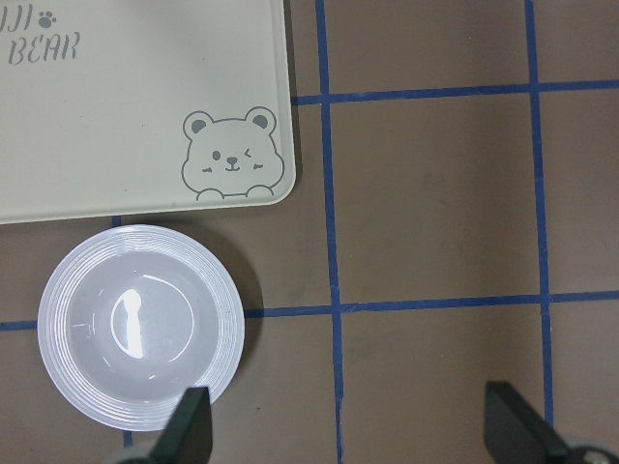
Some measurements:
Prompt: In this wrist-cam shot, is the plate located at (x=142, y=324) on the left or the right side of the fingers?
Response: For alignment with the plate located at (x=142, y=324), the direction of travel is left.

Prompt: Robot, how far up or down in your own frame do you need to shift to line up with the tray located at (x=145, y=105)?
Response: The up/down offset of the tray located at (x=145, y=105) from the tool axis, in the gripper's frame, is 16.8 centimetres up.

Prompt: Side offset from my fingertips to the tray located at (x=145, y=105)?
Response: The left/right displacement of the tray located at (x=145, y=105) relative to the tool tip is 20.0 centimetres left.

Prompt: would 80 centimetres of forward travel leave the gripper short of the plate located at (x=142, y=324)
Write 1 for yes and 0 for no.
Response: 0

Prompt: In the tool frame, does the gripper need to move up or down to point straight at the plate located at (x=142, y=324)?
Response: In the tool frame, pointing straight at the plate located at (x=142, y=324) requires the gripper to move down.

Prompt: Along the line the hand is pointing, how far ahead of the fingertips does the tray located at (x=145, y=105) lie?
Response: The approach-axis offset between the TCP and the tray located at (x=145, y=105) is 36.0 centimetres.

